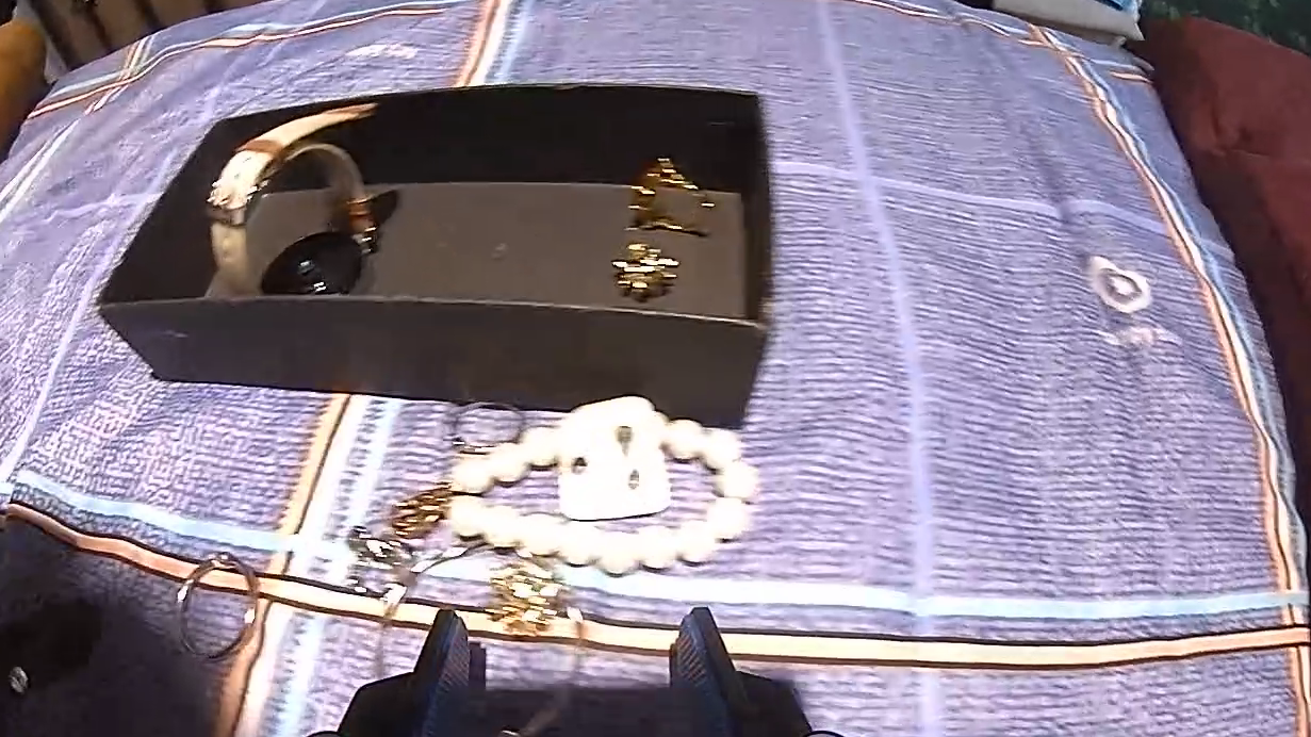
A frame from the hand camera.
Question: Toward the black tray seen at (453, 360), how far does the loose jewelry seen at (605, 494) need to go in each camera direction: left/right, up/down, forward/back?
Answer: Left 3.8 cm / up 3.4 cm / forward 0.3 cm.

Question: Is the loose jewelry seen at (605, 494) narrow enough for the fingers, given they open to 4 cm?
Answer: Yep.

